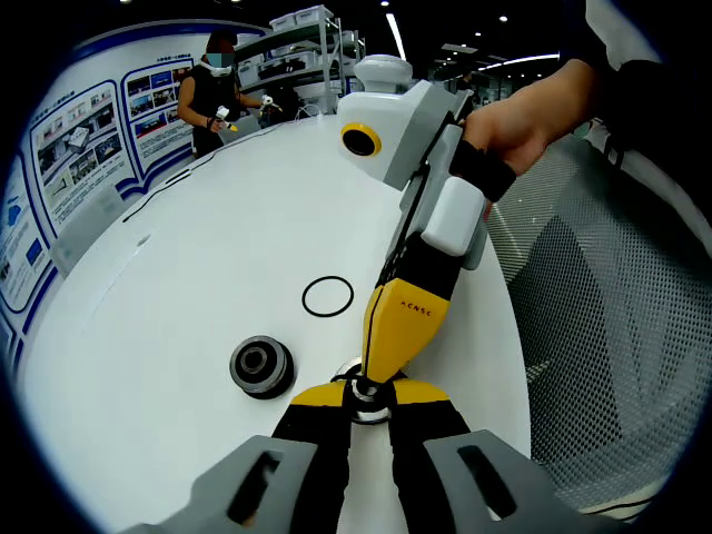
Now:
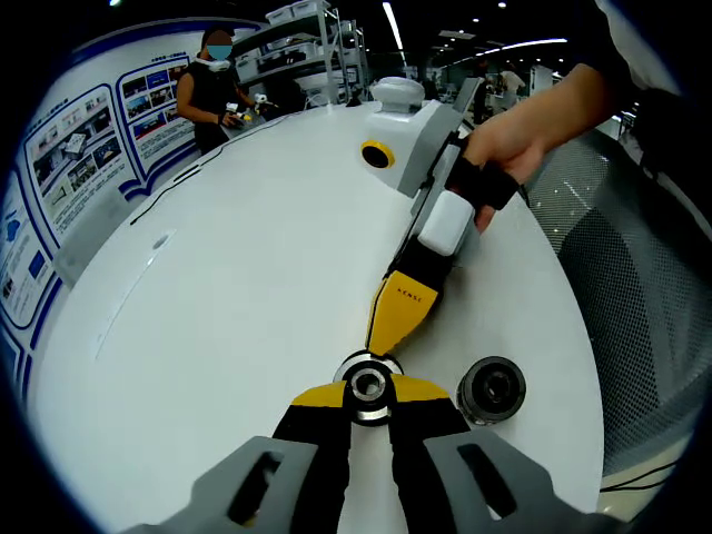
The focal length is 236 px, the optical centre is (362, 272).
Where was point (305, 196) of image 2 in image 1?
[267, 203]
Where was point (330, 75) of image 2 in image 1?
[328, 84]
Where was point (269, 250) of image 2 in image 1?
[226, 250]
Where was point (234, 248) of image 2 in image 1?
[200, 247]
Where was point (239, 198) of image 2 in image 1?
[216, 203]
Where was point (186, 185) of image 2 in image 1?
[177, 187]
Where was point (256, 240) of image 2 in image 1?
[218, 241]
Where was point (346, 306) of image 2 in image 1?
[269, 298]
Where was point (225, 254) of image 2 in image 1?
[192, 252]
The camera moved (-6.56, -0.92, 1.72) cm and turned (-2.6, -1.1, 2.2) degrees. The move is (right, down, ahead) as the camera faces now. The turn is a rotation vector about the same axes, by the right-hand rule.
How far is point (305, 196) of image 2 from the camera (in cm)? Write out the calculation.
In image 1: (267, 203)
Lens distortion: too large to triangulate
Depth by eye ≈ 32.2 cm
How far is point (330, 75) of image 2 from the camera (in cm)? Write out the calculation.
In image 1: (328, 84)
Lens distortion: too large to triangulate
Depth by eye ≈ 159.9 cm
